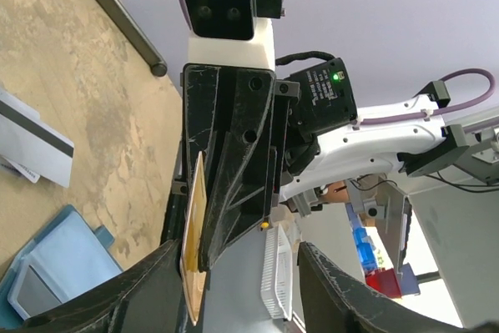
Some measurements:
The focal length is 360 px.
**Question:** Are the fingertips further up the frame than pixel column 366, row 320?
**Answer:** yes

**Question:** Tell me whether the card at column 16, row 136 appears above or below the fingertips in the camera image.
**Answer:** above

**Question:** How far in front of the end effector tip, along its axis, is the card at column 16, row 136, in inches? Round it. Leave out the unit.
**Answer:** 6

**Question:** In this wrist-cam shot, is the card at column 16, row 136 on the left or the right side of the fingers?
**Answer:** left

